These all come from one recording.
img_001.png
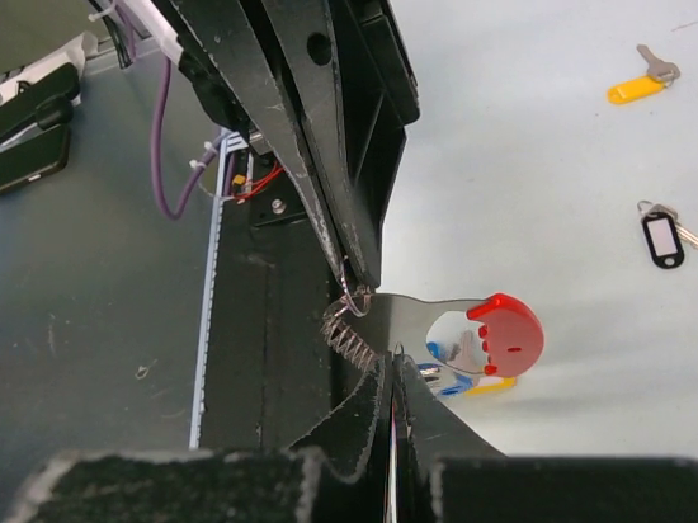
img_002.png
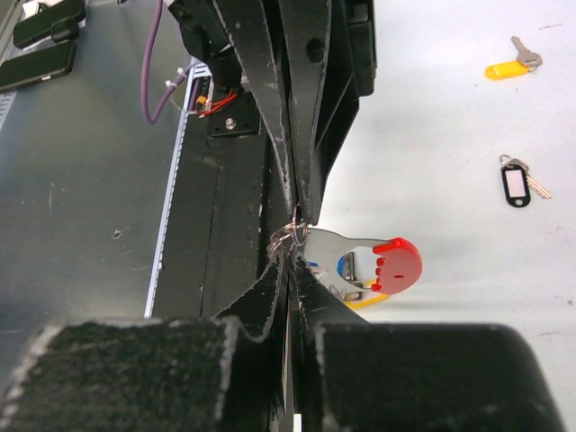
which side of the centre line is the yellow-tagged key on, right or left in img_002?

right

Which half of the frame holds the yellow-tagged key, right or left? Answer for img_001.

right

